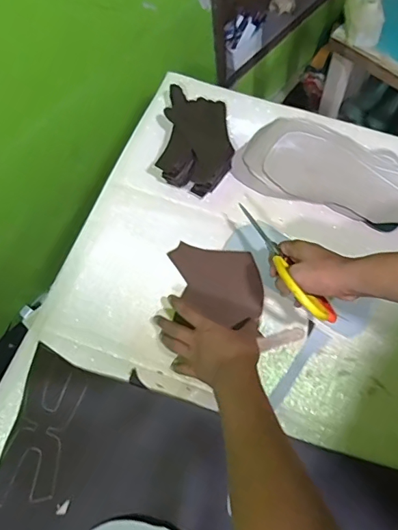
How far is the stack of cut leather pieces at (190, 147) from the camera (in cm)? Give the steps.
Edges: (218, 100), (195, 195)
Real size ~ 16.3 cm
Size in the image = sqrt((218 - 195)**2 + (195 - 100)**2) = 98 px
Focal length ~ 460 px
Depth = focal length * real size / size in the image = 460 * 16.3 / 98 = 76.5 cm
